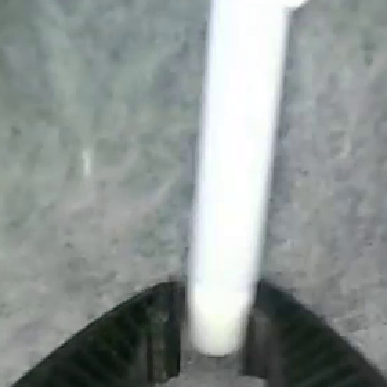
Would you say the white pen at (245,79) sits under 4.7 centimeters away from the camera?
no
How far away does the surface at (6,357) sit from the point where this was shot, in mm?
117 millimeters
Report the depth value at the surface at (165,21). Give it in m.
0.103 meters
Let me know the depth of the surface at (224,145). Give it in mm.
109 millimeters
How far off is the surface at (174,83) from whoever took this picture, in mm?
107 millimeters
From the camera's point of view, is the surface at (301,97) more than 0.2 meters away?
no
